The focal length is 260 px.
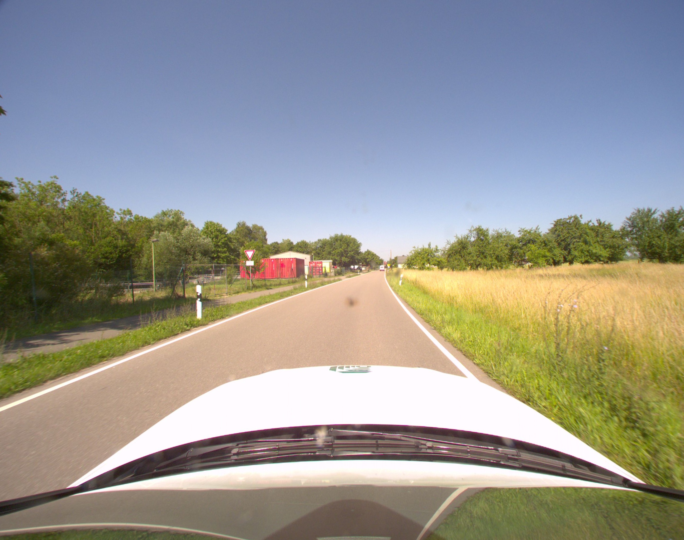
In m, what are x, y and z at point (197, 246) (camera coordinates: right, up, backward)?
(-33.95, 4.88, -58.27)

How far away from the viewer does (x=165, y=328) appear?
6.20 m

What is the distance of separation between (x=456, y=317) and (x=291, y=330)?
4.32 metres

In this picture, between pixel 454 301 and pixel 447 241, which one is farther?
pixel 447 241

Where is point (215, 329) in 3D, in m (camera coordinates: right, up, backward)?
(-3.36, -1.55, -6.57)

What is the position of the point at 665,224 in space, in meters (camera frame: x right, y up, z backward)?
(45.21, 6.15, -36.24)

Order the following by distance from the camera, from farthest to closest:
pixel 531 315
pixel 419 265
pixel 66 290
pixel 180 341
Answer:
pixel 419 265 > pixel 66 290 > pixel 531 315 > pixel 180 341

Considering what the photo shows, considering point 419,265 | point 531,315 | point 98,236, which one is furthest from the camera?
point 98,236

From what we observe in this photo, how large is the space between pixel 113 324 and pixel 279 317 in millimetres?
4564

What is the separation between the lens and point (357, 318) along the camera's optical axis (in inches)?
303

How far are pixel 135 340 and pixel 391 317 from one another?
247 inches

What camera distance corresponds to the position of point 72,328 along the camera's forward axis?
6835 mm

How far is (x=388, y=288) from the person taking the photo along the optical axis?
19.1 metres

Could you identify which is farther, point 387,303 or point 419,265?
point 419,265

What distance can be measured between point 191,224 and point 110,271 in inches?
2513

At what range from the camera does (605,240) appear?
39.2 m

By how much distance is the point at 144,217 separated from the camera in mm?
54558

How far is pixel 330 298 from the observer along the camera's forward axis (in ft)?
43.8

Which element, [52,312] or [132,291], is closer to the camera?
[52,312]

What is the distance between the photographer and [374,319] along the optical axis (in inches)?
291

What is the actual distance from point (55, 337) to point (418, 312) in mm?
9491

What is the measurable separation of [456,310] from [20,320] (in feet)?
39.2

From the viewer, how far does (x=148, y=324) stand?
22.0 ft
